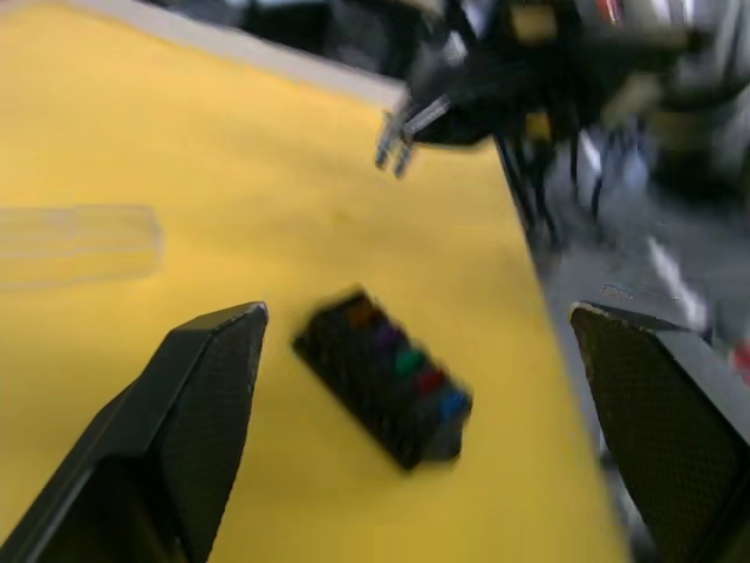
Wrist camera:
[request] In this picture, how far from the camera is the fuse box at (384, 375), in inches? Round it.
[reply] I'd say 9 inches.
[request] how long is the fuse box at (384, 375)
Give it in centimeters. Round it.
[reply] 11 centimeters.
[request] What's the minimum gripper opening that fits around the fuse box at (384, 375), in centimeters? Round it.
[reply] Probably around 5 centimeters.
